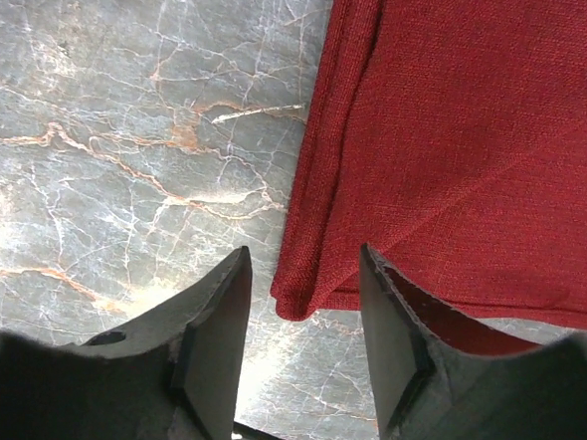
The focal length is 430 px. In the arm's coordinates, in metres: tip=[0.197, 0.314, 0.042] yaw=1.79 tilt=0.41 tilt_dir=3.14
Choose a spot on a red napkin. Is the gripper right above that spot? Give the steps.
Red napkin: pixel (517, 151)
Going straight down, the gripper lands at: (299, 223)
Offset right in the picture: about 0.088 m
Offset up in the picture: about 0.024 m
Picture right, in the arm's axes = (cos(yaw), sin(yaw)) = (cos(1.79), sin(1.79)) = (-0.217, 0.976)
Picture up, in the arm's axes = (-sin(yaw), cos(yaw)) = (-0.976, -0.217)
Move = offset right * picture right + offset up * picture up = 0.088 * (-0.217, 0.976) + 0.024 * (-0.976, -0.217) = (-0.043, 0.081) m
Goal = tip + move = (0.197, 0.314) + (-0.043, 0.081) = (0.154, 0.395) m
Length of the move = sqrt((-0.043)^2 + 0.081^2) = 0.092 m
Lined up (within 0.02 m)? 0.092 >= 0.02, so no
